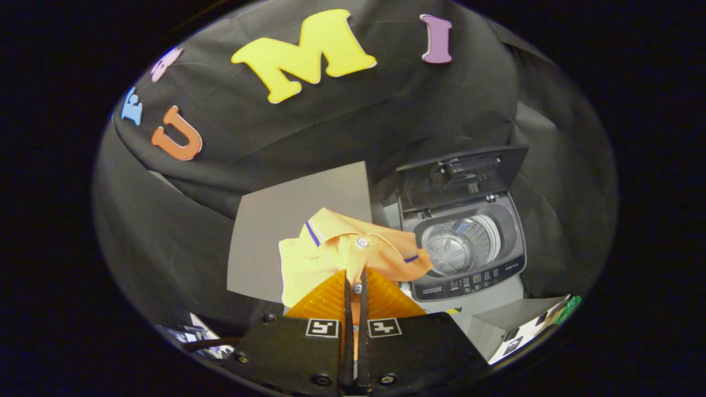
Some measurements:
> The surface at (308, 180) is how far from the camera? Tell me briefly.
It's 0.364m away.
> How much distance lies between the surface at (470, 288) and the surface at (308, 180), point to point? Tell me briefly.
Roughly 0.531m.
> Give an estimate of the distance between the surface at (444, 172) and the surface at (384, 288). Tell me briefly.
My estimate is 0.314m.
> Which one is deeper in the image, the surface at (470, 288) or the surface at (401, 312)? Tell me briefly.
I think the surface at (470, 288).
